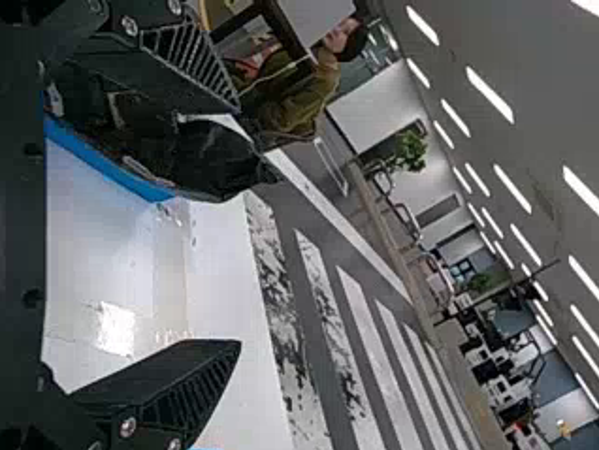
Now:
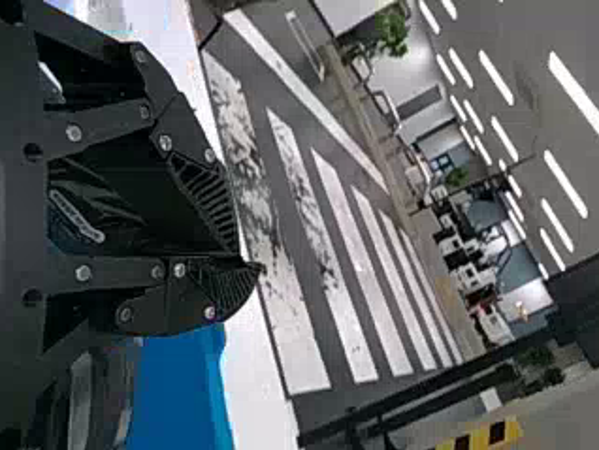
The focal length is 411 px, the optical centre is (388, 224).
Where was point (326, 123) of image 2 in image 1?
[350, 236]
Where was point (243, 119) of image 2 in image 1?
[274, 244]
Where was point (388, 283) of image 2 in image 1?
[417, 407]
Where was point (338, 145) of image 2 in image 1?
[361, 259]
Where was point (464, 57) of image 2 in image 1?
[479, 170]
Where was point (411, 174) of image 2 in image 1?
[433, 281]
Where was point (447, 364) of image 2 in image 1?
out of view
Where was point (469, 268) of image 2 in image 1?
[501, 381]
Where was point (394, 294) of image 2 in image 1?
[424, 420]
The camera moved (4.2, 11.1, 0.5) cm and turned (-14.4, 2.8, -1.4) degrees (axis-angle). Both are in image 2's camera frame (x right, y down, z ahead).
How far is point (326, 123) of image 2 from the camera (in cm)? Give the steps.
In image 1: (350, 236)
Lens distortion: small
Without the rotation = (350, 236) rotated by (14.4, -2.8, 1.4) degrees = (329, 130)
Shift in y = 130 - 123 = 7 px, too small to triangulate
Depth by eye ≈ 519.0 cm
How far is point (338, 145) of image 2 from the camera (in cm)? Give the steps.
In image 1: (361, 259)
Lens distortion: small
Without the rotation = (361, 259) rotated by (14.4, -2.8, 1.4) degrees = (341, 154)
Shift in y = 154 - 145 = 9 px, too small to triangulate
Depth by eye ≈ 516.4 cm
